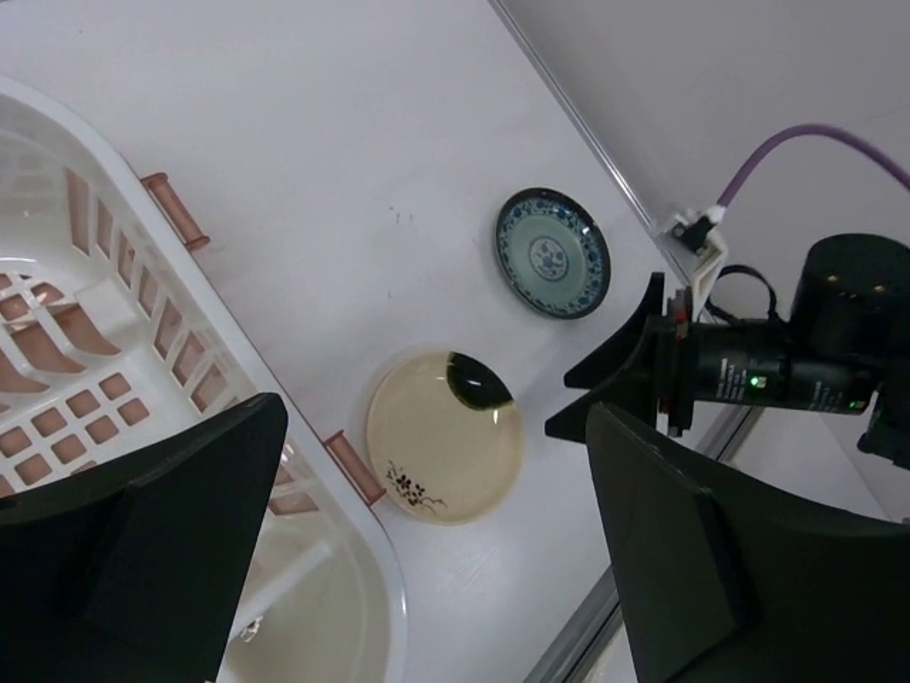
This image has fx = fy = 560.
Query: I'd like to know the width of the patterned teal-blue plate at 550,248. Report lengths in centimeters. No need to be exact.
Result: 15 cm.
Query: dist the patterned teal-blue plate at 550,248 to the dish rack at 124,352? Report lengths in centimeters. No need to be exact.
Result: 42 cm.
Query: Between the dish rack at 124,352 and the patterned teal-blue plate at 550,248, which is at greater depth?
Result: The patterned teal-blue plate.
